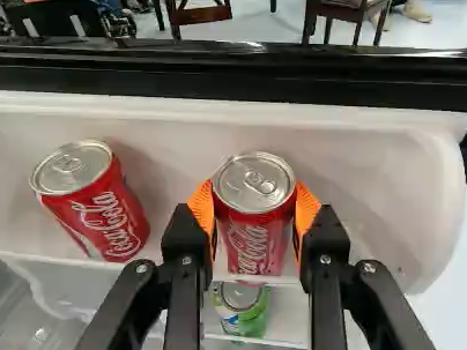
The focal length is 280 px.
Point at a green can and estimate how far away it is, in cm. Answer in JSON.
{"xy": [241, 304], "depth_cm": 29.5}
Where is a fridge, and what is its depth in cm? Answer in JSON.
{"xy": [384, 131], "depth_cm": 17.0}
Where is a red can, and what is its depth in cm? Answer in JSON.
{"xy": [79, 183], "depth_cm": 18.1}
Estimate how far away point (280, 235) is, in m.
0.19
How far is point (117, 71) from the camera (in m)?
0.17
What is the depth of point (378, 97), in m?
0.16
